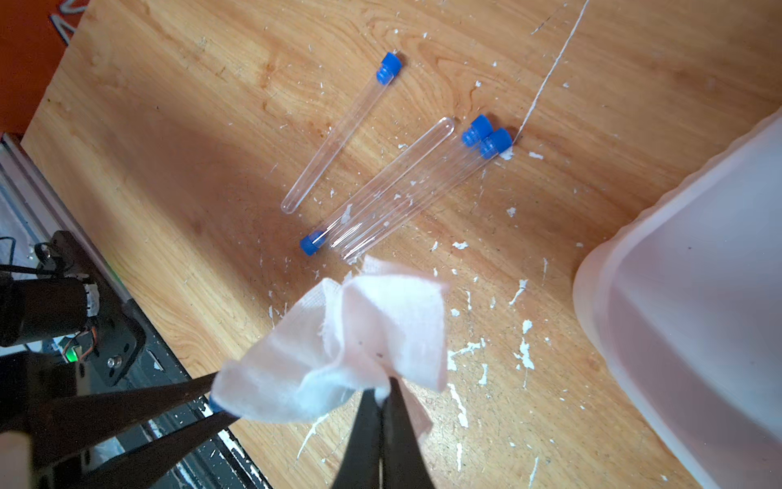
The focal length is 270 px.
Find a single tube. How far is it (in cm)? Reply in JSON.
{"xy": [339, 136], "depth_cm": 25.6}
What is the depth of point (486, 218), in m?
0.22
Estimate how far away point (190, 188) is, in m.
0.31
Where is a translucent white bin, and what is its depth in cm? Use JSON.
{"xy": [676, 296], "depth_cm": 17.7}
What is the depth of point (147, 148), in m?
0.33
